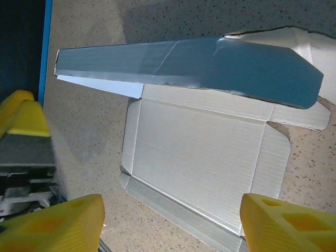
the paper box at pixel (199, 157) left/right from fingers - Right: 0.04 m
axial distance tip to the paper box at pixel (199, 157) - 0.15 m
